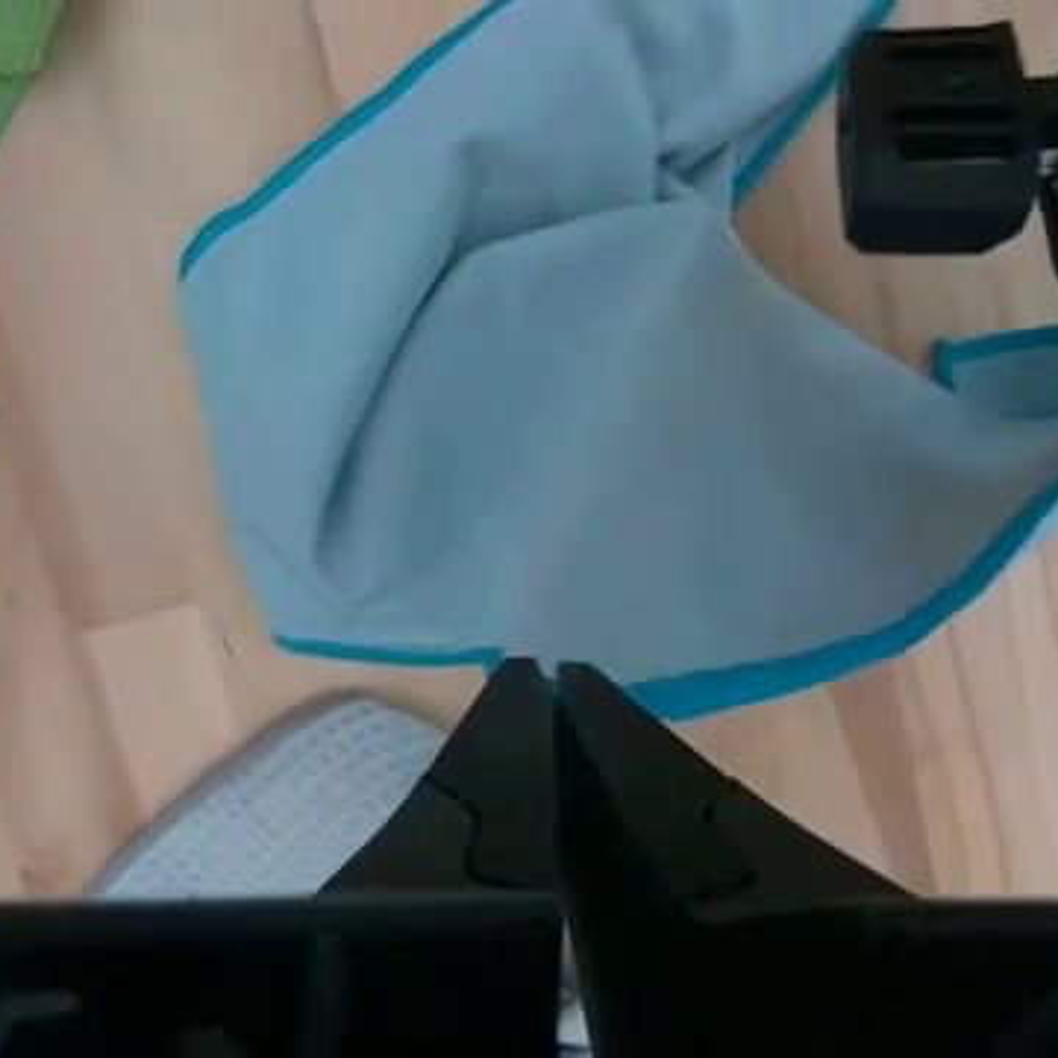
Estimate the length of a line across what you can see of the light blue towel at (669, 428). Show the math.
Physical size ≈ 25.6 cm
Endpoints: (394, 80), (857, 666)
Size in pixels = sqrt((857 - 394)^2 + (666 - 80)^2) = 747 px
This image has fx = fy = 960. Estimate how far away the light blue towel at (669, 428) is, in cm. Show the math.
Distance from the camera = focal length * physical size / size in pixels = 960 * 25.6 / 747 = 32.9 cm
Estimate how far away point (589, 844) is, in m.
0.084
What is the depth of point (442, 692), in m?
0.336
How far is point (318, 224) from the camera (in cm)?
30.9
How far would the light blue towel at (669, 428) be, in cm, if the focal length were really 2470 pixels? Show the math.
Distance from the camera = focal length * physical size / size in pixels = 2470 * 25.6 / 747 = 84.6 cm
